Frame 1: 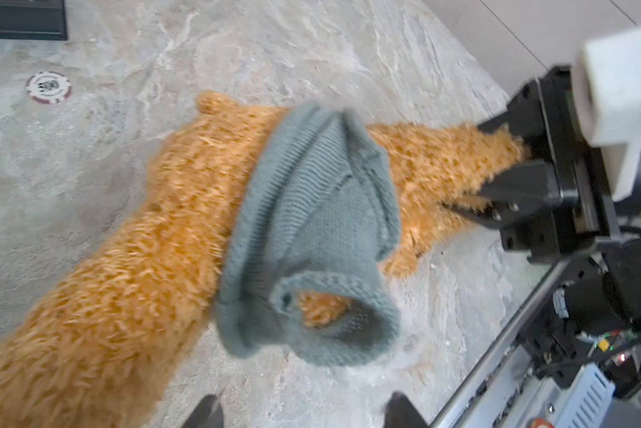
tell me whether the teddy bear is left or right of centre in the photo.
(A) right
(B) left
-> B
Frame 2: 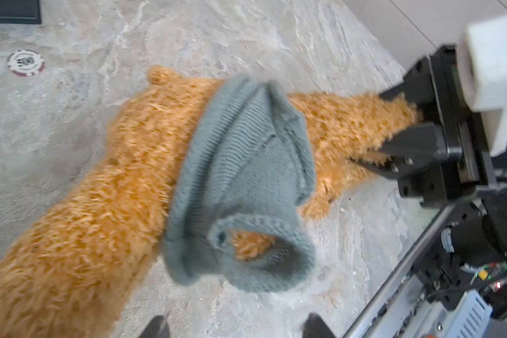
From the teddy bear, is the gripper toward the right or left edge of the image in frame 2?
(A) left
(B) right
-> B
